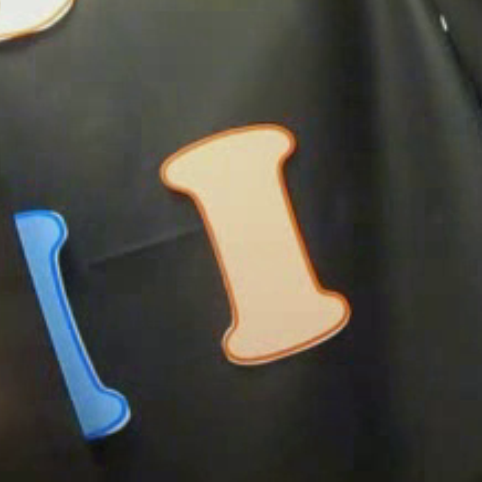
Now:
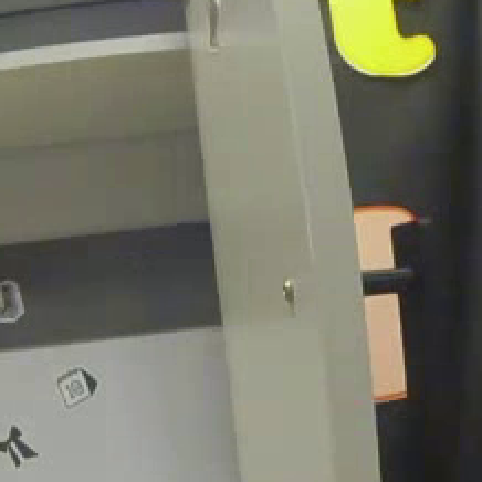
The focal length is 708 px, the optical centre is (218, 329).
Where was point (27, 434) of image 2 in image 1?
out of view
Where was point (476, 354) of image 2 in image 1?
[399, 281]
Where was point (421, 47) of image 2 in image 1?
out of view
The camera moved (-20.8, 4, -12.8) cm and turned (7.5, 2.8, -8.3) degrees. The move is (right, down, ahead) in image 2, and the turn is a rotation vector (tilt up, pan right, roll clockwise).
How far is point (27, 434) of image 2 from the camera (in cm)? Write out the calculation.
In image 1: out of view, so can't triangulate
Estimated depth: about 70.8 cm
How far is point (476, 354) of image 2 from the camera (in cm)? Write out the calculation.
In image 1: (399, 281)
Lens distortion: too large to triangulate
Estimated depth: about 102.5 cm
